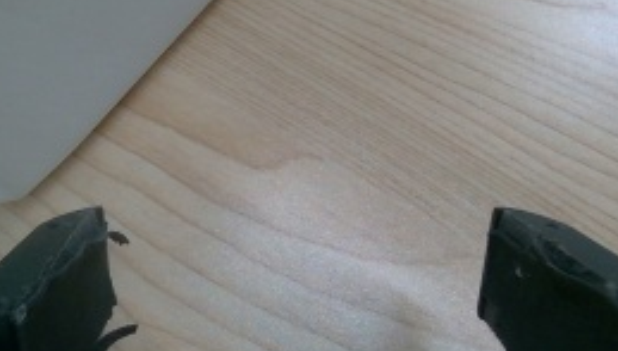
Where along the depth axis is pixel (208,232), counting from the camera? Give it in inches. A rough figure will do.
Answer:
6 inches or so.
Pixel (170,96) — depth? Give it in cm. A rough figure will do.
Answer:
The depth is 16 centimeters.
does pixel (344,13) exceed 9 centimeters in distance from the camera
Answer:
yes
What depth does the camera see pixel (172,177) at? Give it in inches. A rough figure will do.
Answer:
Roughly 6 inches.
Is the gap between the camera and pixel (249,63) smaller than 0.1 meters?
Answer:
no
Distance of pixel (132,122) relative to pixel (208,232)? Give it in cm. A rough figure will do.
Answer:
The distance is about 4 centimeters.
